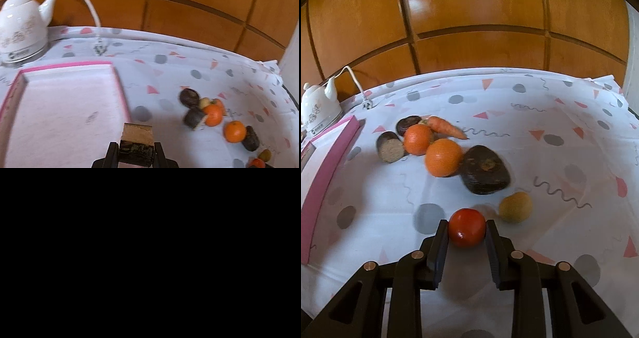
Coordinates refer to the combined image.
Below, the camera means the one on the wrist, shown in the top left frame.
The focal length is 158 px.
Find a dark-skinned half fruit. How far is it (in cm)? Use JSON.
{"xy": [135, 148], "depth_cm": 10.9}
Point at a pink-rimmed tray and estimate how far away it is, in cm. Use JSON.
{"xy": [118, 90], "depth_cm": 23.7}
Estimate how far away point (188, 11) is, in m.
0.422
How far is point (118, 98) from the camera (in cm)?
23.9
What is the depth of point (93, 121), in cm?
22.4
